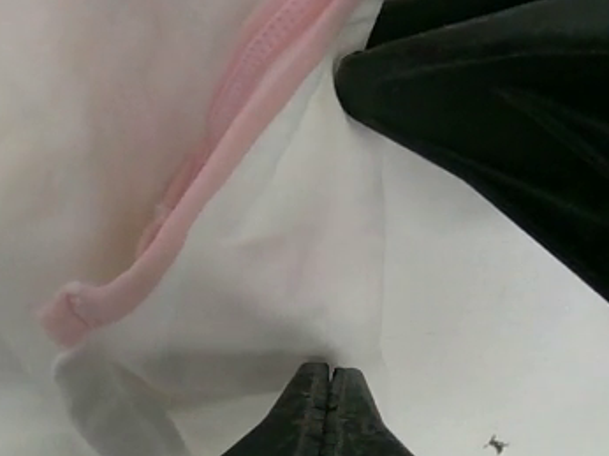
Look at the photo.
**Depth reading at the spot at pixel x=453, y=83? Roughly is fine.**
0.11 m

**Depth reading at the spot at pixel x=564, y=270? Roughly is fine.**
0.23 m

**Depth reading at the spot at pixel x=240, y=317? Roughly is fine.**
0.16 m

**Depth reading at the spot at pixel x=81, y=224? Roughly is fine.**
0.14 m

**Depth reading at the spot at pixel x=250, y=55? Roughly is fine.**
0.14 m

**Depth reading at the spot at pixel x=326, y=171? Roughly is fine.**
0.16 m

